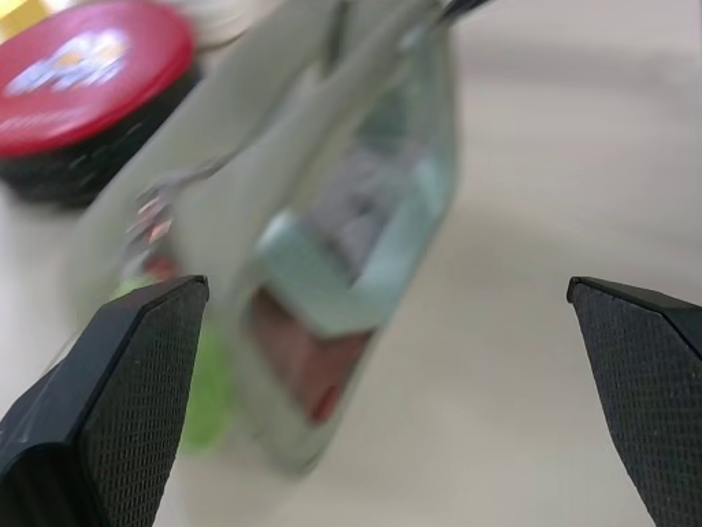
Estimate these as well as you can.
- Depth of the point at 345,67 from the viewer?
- 9.1 inches
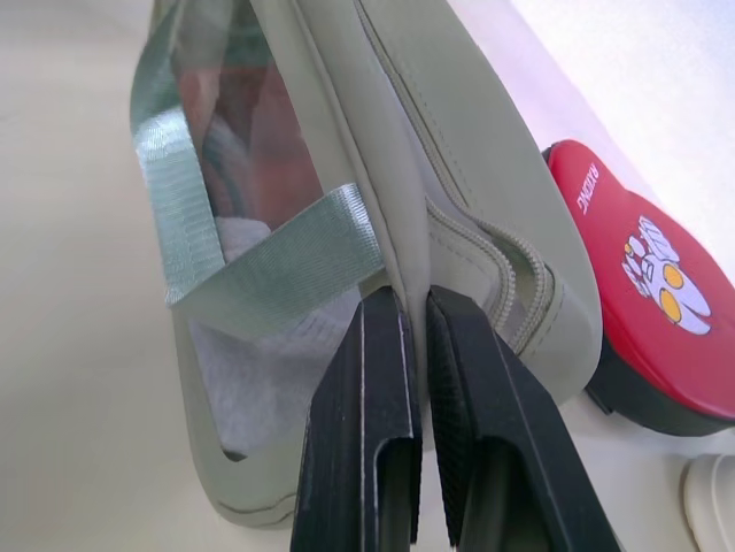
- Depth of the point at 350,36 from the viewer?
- 4.5 inches
